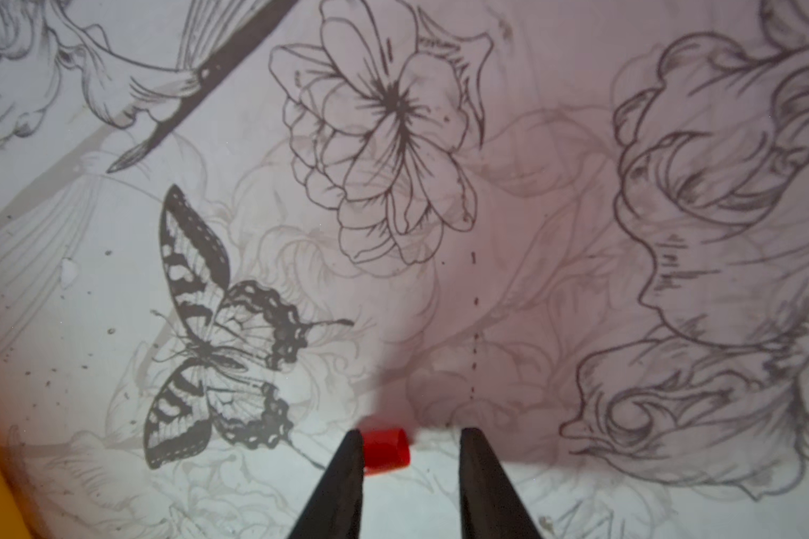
Sideways adjustment for the red sleeve?
left: 0.8 centimetres
